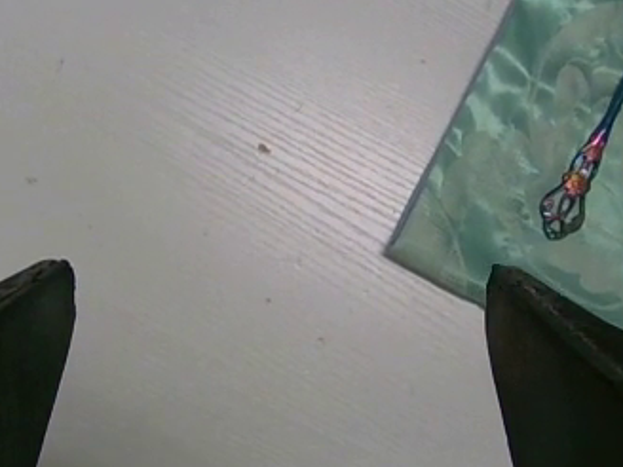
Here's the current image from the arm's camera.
**Camera-to-point at (242, 86) range?**
Close to 16 inches.

**depth from camera for the point at (323, 274)**
About 15 inches.

**In terms of depth, which comes first from the camera: the point at (525, 302) or the point at (445, 224)?**
The point at (525, 302), by the look of it.

**How much is the distance from the point at (445, 224) to the point at (242, 86)?**
I'd say 5 inches.

**Estimate the camera's range to the point at (283, 171).**
It's about 15 inches away.

**What's the length of the vector from the point at (97, 321) to the point at (283, 171)?**
About 5 inches.

**is the point at (97, 321) closer than 7 inches to the camera**
no

